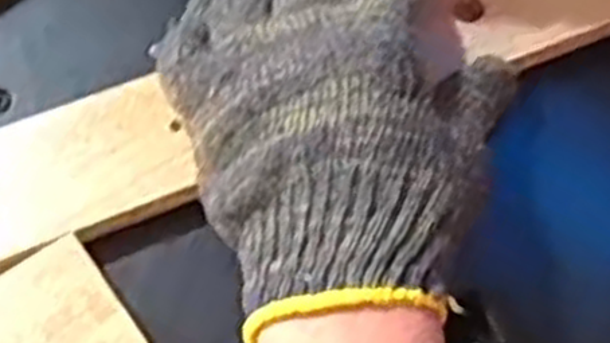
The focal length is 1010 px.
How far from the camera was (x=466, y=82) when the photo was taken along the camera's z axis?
37.5cm

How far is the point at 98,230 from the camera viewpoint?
36.7cm

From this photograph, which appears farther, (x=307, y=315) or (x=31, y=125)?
(x=31, y=125)

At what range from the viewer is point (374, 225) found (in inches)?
12.16

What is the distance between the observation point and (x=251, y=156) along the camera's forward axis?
333mm

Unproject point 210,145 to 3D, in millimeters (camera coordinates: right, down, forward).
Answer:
(-32, -9, 346)

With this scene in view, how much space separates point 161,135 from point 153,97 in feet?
0.05

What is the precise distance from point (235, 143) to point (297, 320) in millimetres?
68

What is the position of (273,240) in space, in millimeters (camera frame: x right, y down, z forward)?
(-10, 22, 323)

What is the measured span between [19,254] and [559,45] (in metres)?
0.22

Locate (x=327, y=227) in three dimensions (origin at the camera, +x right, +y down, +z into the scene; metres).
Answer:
(0.007, 0.017, 0.310)

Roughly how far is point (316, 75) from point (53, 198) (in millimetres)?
111

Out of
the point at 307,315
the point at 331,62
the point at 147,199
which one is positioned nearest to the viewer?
the point at 307,315

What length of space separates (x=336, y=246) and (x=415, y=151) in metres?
0.04

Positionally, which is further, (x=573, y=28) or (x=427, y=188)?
(x=573, y=28)

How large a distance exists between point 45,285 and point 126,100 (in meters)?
0.08

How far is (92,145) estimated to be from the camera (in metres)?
0.38

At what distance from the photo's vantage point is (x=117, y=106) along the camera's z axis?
0.38 meters

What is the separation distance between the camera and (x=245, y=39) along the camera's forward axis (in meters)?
0.36

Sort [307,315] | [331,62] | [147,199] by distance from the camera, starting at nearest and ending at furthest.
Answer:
[307,315]
[331,62]
[147,199]

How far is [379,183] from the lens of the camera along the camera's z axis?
314mm

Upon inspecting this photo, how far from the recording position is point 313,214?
31.4 centimetres

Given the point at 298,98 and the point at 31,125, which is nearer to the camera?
the point at 298,98
